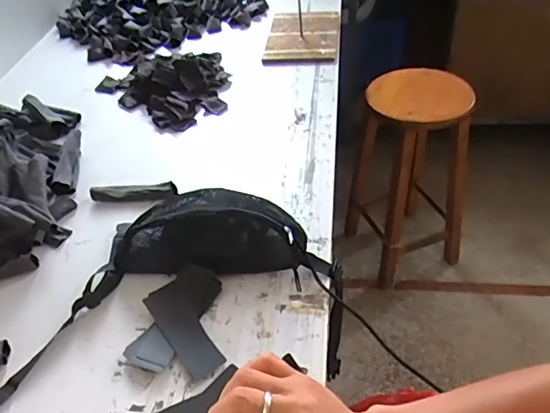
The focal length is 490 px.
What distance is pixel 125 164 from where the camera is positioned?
1.012 meters

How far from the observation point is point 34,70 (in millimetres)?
1292

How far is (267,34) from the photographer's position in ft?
4.376

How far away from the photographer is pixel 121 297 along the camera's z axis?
70.6cm

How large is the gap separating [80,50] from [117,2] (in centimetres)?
20.9

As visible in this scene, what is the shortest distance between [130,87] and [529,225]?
1432 mm

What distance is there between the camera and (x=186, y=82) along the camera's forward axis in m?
1.093

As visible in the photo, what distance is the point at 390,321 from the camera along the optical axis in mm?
1526

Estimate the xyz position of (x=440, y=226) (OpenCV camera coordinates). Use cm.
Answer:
(64.0, 7.8, 191.9)

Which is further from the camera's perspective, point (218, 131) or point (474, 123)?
point (474, 123)

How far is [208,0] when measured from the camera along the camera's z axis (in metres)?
1.434

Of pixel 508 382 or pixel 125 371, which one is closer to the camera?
pixel 508 382

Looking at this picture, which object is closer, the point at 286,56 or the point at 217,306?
the point at 217,306

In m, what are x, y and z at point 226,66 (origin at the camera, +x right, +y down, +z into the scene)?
(-0.120, -0.345, 1.215)

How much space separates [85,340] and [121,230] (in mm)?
208

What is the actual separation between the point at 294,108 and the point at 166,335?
0.580 meters

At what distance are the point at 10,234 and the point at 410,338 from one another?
1181mm

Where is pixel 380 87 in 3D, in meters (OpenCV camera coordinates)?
(0.287, -0.324, 1.343)

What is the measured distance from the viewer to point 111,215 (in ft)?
2.768

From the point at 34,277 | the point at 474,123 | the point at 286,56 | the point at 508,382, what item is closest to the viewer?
the point at 508,382

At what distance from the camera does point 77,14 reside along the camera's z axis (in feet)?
4.753

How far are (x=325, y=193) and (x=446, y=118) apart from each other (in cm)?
59.9

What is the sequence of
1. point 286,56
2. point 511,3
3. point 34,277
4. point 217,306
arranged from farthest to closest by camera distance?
1. point 511,3
2. point 286,56
3. point 34,277
4. point 217,306
